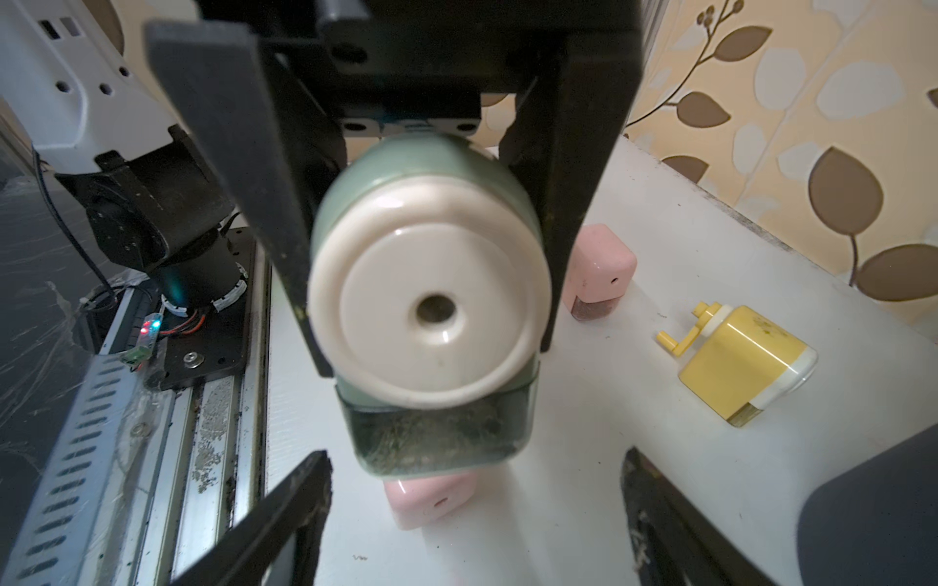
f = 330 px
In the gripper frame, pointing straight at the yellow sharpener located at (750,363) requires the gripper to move down.
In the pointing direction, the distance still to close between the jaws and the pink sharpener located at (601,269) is 0.229 meters.
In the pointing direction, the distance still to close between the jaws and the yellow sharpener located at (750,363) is 0.151 meters.
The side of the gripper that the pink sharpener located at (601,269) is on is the right.
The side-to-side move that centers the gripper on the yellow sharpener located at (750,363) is 0.218 meters right.
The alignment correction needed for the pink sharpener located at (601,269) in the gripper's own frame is 0.117 meters right and 0.039 meters down.
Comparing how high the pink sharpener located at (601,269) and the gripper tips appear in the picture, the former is higher.
